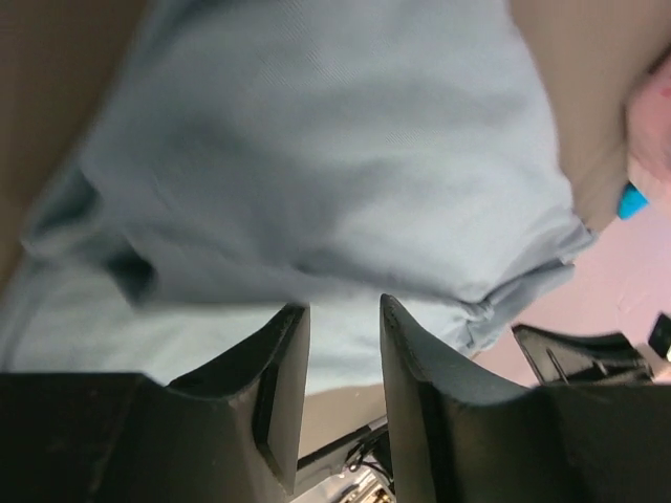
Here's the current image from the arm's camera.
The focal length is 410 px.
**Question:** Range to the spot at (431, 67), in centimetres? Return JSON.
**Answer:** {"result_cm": 13}

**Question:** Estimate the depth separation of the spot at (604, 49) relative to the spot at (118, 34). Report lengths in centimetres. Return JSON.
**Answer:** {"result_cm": 14}

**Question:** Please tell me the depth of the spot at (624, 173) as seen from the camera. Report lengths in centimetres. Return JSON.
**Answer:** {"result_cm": 51}

